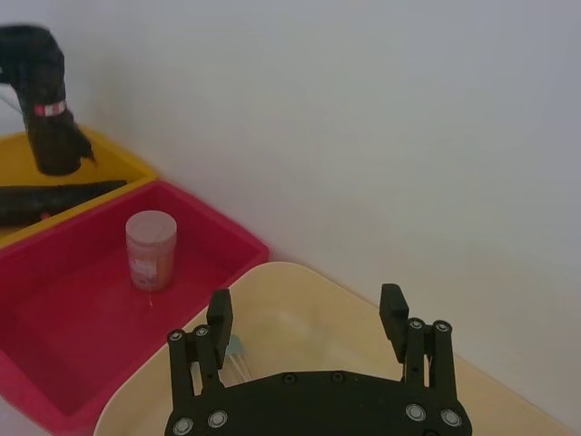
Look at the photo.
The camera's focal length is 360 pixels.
Depth of the cream tray at <494, 403> from the viewer?
Answer: 322 mm
Point <115, 152> from the cream tray at <494, 403>, distance?
Answer: 515 mm
Depth check: which is nearer the camera, point <115, 152> or point <169, 91>?
Answer: point <169, 91>
